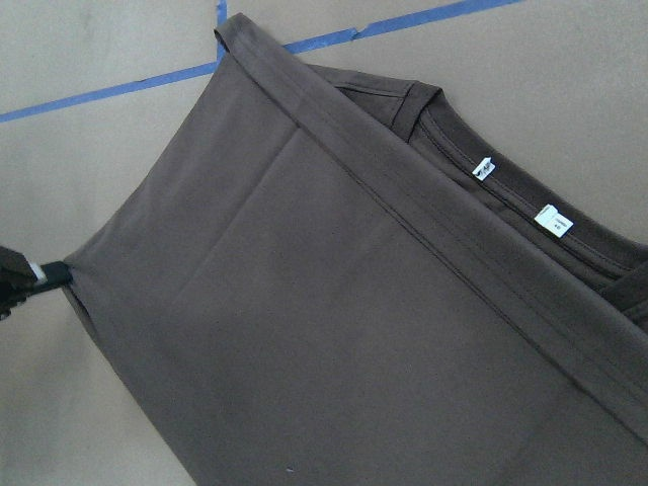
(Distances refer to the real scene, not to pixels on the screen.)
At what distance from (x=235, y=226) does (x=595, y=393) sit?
0.275 meters

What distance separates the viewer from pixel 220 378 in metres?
0.373

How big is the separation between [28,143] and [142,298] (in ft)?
0.811

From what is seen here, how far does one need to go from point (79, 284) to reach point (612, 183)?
44.8cm

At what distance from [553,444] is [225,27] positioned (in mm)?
403

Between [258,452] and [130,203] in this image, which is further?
[130,203]

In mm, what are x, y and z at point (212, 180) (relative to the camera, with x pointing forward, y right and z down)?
(398, -96, -52)

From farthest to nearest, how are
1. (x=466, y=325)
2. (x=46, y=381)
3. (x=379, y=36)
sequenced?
(x=46, y=381) > (x=379, y=36) > (x=466, y=325)

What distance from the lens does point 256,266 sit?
1.219 ft

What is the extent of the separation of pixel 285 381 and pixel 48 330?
275 mm

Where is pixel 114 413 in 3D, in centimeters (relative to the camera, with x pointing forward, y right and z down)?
(42.0, -18.9, 15.5)

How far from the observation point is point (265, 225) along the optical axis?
14.67 inches

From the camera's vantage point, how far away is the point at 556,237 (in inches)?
11.18

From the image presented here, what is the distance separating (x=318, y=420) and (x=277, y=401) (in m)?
0.035

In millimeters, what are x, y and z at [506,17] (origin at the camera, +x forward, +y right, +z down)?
(314, 122, -150)

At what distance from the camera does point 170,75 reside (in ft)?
1.420

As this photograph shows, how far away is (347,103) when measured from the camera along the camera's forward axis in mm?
349

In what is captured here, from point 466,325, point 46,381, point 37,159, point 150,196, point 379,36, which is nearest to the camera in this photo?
point 466,325

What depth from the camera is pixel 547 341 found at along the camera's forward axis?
0.279 meters

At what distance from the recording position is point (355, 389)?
32.6 cm

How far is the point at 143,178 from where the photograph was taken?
43.5 centimetres

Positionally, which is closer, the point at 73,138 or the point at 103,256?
the point at 103,256

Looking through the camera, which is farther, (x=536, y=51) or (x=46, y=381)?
(x=46, y=381)
